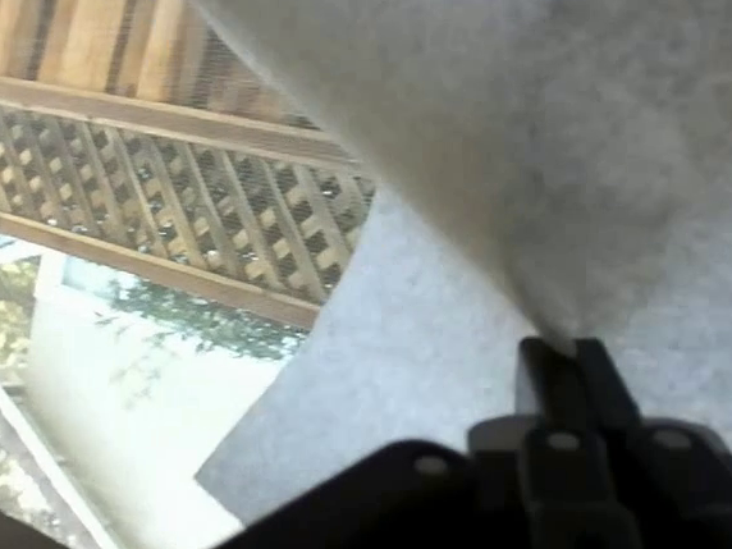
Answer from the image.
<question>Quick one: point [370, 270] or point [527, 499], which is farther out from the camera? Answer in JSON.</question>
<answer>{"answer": "point [370, 270]"}</answer>
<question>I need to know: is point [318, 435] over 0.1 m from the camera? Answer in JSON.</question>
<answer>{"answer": true}</answer>
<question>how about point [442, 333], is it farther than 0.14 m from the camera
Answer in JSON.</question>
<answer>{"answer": true}</answer>
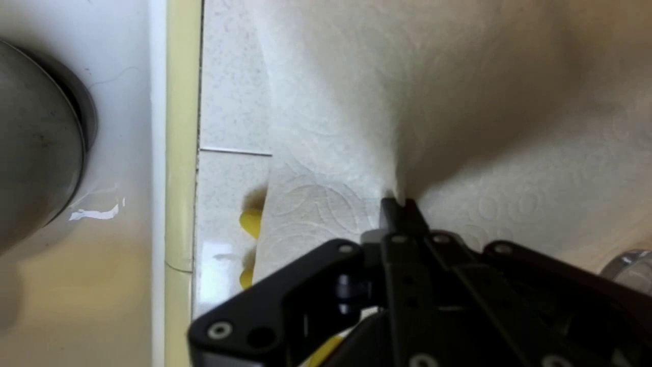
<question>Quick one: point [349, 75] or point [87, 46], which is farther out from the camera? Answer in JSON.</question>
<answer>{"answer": "point [87, 46]"}</answer>
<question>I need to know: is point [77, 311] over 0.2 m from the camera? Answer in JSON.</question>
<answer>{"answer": true}</answer>
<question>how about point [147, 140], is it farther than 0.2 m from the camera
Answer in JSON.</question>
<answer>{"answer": true}</answer>
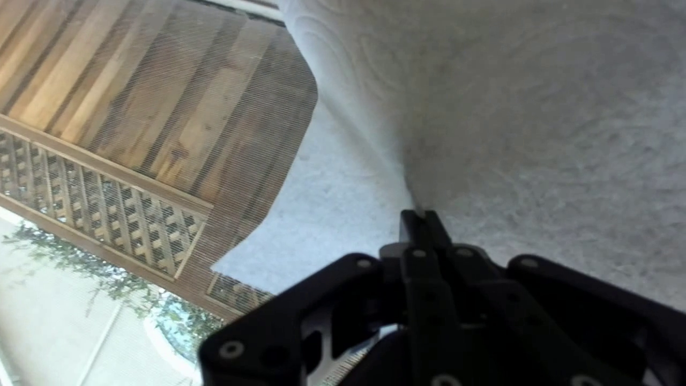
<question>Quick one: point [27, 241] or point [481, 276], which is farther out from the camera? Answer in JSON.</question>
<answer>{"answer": "point [27, 241]"}</answer>
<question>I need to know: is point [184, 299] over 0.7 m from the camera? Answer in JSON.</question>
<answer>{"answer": true}</answer>
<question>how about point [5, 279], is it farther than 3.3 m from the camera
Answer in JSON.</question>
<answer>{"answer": false}</answer>
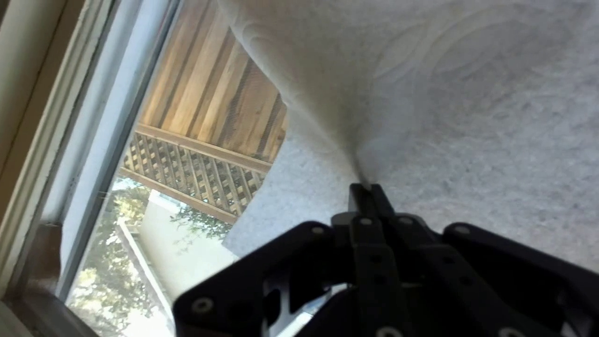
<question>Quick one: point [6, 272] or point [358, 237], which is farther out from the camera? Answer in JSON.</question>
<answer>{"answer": "point [6, 272]"}</answer>
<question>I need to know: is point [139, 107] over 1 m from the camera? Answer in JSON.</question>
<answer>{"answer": false}</answer>
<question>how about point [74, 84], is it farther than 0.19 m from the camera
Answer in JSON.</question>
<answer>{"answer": true}</answer>
